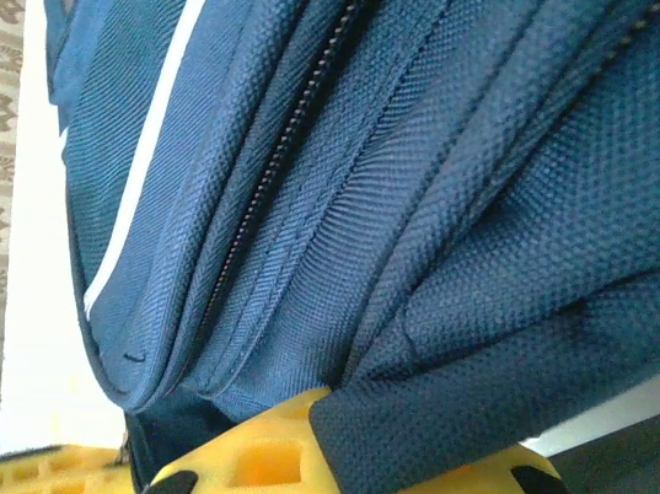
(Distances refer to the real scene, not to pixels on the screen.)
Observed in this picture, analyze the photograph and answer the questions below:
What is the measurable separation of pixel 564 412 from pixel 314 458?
0.033m

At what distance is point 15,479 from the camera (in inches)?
7.05

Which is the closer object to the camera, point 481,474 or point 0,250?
point 481,474

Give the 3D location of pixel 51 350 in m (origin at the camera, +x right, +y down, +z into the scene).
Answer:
(-0.263, 0.098, 0.461)

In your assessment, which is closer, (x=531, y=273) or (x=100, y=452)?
(x=531, y=273)

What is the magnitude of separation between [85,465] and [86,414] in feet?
0.825

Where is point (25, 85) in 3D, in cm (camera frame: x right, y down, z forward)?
(-34.6, -18.4, 54.5)

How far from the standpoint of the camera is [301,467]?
6.6 centimetres

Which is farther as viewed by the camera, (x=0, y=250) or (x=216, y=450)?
(x=0, y=250)

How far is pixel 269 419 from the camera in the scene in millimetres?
78

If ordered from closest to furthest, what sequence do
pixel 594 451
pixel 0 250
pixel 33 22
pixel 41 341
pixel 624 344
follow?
1. pixel 624 344
2. pixel 594 451
3. pixel 41 341
4. pixel 33 22
5. pixel 0 250

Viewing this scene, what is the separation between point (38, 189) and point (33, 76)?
0.134 metres

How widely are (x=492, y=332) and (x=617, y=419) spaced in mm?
132

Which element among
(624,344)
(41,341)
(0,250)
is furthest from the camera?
(0,250)

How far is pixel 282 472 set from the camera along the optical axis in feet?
0.241

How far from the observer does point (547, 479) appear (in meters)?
0.059

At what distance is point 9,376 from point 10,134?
301 mm

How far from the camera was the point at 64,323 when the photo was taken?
444mm

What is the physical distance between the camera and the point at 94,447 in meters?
0.197

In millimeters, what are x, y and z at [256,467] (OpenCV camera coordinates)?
(-11, 32, 72)

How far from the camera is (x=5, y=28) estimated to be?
1.999 feet

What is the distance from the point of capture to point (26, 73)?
0.547m

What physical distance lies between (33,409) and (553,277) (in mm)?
550
